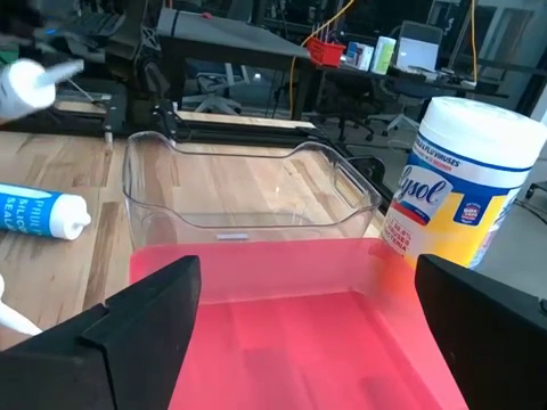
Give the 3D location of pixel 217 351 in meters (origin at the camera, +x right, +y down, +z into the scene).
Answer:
(-0.047, 0.123, 0.313)

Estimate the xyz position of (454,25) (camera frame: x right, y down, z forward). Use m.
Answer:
(1.829, -1.817, 3.721)

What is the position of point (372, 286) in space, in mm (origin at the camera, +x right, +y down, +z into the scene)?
(106, 87, 396)

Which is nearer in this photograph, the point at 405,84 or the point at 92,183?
the point at 92,183

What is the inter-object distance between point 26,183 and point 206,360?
0.35m

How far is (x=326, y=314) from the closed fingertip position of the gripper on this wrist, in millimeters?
282

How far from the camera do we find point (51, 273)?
13.98 inches

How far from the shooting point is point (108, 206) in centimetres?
46.8

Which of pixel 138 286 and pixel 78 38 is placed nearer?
pixel 138 286

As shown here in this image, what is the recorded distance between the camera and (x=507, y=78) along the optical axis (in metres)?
4.37

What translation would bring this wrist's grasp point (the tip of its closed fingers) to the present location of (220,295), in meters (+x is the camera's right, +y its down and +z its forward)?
(-0.064, 0.068, 0.251)

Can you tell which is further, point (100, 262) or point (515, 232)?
point (515, 232)

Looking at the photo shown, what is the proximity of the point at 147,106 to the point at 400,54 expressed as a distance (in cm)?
289.2

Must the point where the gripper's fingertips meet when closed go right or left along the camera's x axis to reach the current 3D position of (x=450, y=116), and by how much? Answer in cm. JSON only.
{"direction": "right", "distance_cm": 13.8}

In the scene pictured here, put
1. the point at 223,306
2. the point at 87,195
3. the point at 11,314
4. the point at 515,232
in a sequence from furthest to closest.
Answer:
the point at 515,232, the point at 87,195, the point at 223,306, the point at 11,314

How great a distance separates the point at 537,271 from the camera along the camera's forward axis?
2076mm

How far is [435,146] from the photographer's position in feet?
1.06

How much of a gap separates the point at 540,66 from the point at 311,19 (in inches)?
115.24

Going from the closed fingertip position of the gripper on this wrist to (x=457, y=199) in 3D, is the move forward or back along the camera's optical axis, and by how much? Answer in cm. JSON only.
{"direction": "forward", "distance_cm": 21.4}

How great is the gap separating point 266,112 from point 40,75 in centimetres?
326.7

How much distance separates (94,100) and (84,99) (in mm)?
23

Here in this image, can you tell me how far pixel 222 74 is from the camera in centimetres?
376.1

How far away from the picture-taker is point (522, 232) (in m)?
2.48

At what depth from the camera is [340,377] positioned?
1.020 feet

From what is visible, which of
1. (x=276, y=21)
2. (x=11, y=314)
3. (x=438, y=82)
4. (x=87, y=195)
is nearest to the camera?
(x=11, y=314)

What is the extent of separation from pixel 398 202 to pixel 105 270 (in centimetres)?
30.0

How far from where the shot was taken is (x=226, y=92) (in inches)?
147.89
